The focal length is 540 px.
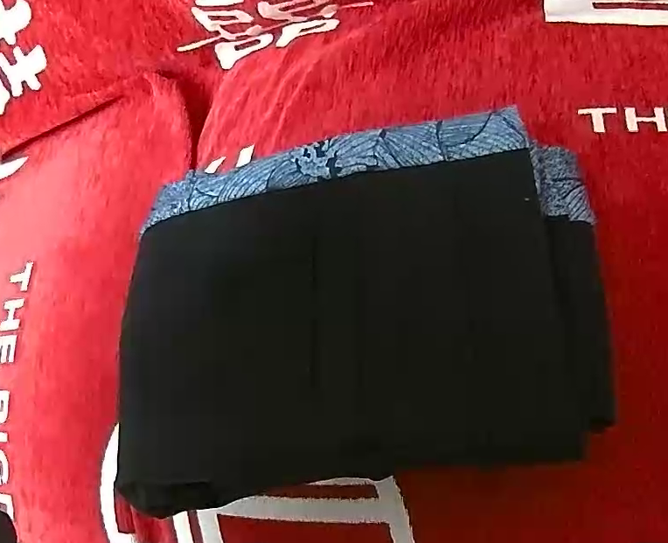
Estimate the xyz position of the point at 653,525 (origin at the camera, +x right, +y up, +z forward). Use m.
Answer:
(0.183, -0.141, 0.246)

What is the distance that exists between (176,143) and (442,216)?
0.336 meters

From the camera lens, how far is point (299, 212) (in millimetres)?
308

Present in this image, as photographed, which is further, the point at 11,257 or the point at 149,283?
the point at 11,257

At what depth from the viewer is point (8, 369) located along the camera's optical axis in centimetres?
45.3

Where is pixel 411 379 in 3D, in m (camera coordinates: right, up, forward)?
(0.036, -0.050, 0.245)

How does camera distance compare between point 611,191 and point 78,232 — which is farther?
point 78,232

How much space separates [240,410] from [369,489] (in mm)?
96

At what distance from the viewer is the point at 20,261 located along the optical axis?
505mm

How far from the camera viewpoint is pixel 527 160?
0.273 meters

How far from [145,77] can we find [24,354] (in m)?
0.301

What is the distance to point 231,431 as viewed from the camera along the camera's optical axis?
0.271m

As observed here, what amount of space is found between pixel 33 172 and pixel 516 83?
52.6 cm

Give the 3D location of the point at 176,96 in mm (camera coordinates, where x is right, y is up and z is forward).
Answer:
(-167, 186, 526)

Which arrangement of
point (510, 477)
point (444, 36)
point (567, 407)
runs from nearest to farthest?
1. point (567, 407)
2. point (510, 477)
3. point (444, 36)

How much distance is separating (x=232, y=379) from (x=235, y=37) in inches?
15.60

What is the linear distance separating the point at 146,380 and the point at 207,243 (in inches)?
3.48

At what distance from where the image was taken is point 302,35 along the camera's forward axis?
0.514m

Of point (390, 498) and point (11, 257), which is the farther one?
point (11, 257)

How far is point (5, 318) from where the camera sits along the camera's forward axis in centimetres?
47.9

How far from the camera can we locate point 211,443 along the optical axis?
274 mm

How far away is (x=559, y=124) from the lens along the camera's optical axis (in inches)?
14.04

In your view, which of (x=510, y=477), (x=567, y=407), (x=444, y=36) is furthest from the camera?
(x=444, y=36)
